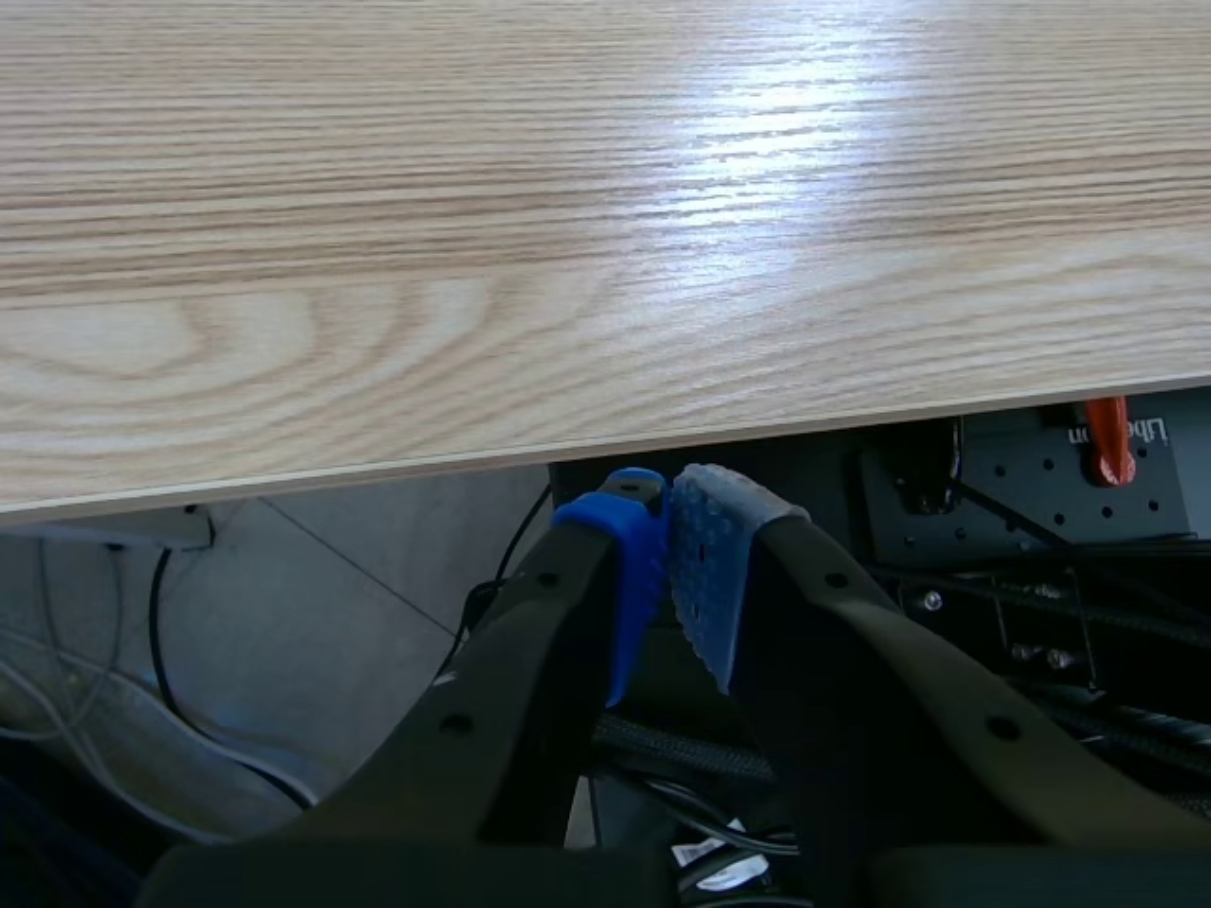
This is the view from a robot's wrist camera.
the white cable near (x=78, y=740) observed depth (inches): 30
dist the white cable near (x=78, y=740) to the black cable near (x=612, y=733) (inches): 28
